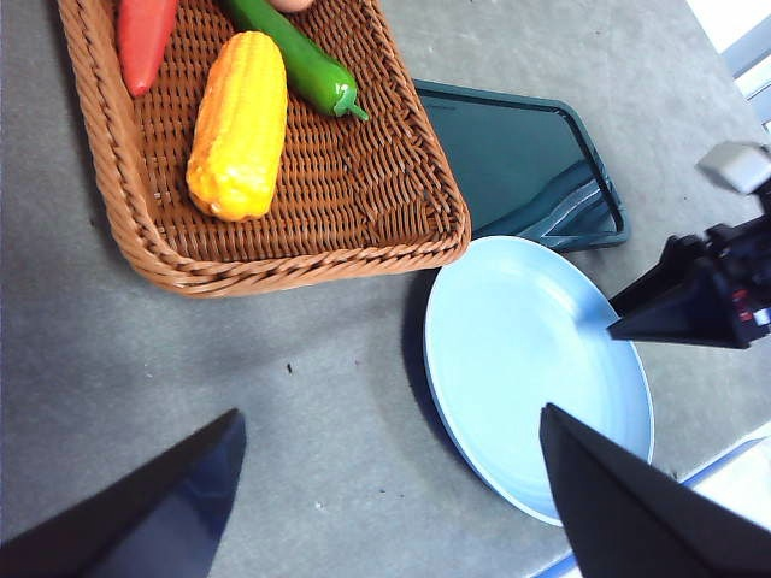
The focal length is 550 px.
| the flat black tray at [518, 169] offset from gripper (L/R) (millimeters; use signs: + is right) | 110 |
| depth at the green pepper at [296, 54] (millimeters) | 353 |
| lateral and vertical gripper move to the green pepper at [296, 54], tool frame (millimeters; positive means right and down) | [-64, -89] |
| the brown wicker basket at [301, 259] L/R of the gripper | left |
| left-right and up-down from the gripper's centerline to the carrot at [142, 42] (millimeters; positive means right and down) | [-138, -92] |
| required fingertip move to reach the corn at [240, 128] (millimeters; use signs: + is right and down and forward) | [-79, -50, 184] |
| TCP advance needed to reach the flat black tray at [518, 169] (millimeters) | 394 |
